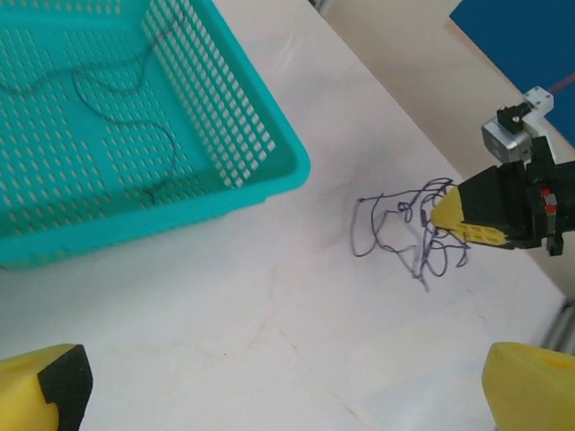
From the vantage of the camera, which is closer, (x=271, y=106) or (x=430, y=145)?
(x=271, y=106)

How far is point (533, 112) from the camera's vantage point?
1.145ft

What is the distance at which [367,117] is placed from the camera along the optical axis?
61.3cm

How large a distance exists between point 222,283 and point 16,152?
209 mm

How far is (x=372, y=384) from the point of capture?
0.37 meters

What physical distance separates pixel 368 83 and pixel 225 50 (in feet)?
1.18

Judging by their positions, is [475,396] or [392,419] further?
[475,396]

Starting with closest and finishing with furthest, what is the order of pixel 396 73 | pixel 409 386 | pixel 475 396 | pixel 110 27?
pixel 409 386 → pixel 475 396 → pixel 110 27 → pixel 396 73

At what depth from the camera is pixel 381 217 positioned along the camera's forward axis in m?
0.51

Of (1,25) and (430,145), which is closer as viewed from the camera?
(1,25)

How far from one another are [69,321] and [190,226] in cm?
12.9

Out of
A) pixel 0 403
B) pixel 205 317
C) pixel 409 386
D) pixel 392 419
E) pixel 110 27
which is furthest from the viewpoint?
pixel 110 27

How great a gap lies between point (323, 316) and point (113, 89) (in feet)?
1.04

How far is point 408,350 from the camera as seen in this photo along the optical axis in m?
0.41

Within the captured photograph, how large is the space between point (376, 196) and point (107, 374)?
0.37 meters

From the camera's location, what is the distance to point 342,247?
0.45 m

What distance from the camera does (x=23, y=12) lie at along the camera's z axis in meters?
0.40

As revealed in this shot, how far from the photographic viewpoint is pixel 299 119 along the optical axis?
53.3cm

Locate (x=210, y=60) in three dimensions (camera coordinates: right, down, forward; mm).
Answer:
(-76, -153, 389)

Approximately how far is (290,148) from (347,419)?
9.47 inches

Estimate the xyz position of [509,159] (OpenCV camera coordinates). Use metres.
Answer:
(0.205, -0.052, 0.367)

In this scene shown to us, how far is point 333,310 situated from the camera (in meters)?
0.40

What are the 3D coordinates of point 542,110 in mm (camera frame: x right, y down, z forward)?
(222, -92, 347)
